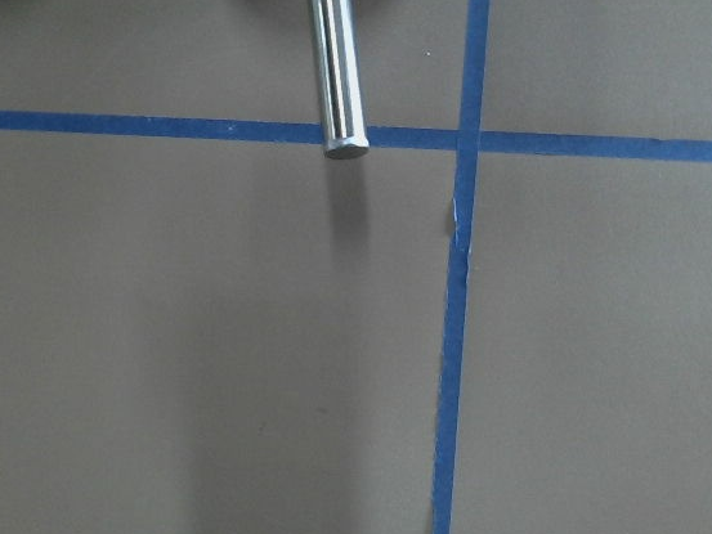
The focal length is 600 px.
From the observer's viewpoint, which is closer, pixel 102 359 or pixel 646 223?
pixel 646 223

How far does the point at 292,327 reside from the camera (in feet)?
0.998

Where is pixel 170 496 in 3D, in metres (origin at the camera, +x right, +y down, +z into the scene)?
(-0.098, 0.121, 0.310)

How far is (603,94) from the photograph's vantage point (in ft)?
0.957

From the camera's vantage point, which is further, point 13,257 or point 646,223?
point 13,257

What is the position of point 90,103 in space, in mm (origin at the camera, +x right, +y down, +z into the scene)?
(-139, -86, 309)

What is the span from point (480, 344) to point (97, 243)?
205 mm

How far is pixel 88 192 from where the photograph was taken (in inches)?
12.21

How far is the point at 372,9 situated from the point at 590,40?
10.7 centimetres

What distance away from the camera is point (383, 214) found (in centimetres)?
30.0

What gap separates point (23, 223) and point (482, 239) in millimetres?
240

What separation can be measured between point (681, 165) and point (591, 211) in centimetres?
4.7

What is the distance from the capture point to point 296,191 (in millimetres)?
303

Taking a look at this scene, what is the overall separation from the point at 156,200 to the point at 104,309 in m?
0.064

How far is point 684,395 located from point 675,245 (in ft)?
0.240

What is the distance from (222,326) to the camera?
307 millimetres

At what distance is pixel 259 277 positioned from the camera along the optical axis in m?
0.305

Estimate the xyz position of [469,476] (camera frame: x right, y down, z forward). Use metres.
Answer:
(0.057, 0.105, 0.299)

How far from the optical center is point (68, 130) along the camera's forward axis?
1.017 feet

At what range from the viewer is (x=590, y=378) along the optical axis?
294mm
